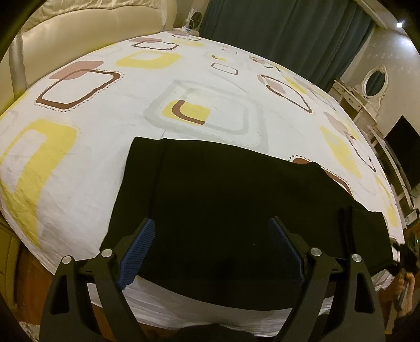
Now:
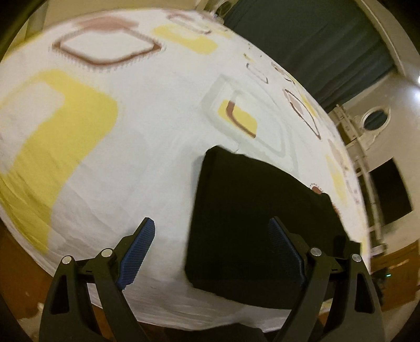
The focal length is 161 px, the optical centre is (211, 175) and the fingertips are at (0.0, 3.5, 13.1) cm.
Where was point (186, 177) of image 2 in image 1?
[118, 169]
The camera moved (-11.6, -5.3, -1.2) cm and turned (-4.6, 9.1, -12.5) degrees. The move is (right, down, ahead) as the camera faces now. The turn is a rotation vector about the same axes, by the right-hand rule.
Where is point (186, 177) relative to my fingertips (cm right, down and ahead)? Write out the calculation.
In image 1: (118, 169)
Lens distortion: too large to triangulate
Depth ≈ 17.5 cm
Right of the camera = (x - centre x) × depth / focal length = (186 - 211) × 17.5 / 161 = -2.7 cm
Down from the camera = (y - centre y) × depth / focal length = (177 - 175) × 17.5 / 161 = 0.2 cm
Offset = (right, down, depth) - fingertips = (-2.7, 0.2, 17.5) - (0.0, 3.5, 13.1) = (-2.7, -3.3, 4.4) cm
Would closing now pinch that exact spot? no
